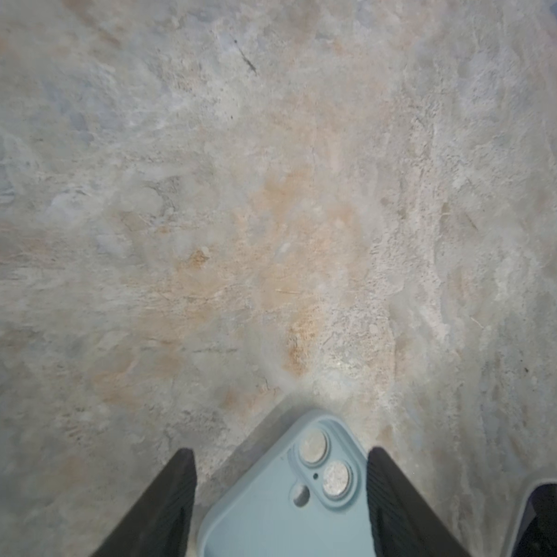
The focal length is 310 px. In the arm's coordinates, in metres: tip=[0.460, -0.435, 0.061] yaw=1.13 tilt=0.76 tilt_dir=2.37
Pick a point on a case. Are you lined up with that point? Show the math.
Case: pixel (291, 501)
Where the gripper would land if lowered straight down: (247, 436)
Error right in the picture ≈ 0.020 m
Error up in the picture ≈ -0.026 m
Picture right, in the arm's axes = (cos(yaw), sin(yaw)) = (cos(1.13), sin(1.13)) = (0.427, 0.904)
Picture up, in the arm's axes = (-sin(yaw), cos(yaw)) = (-0.904, 0.427)
Move = error right × picture right + error up × picture up = 0.020 × (0.427, 0.904) + (-0.026) × (-0.904, 0.427) = (0.032, 0.007) m
Goal = tip + move = (0.460, -0.435) + (0.032, 0.007) = (0.492, -0.428) m
Distance to move = √(0.032² + 0.007²) = 0.033 m
Lined up (within 0.02 m)? 0.033 ≥ 0.02, so no
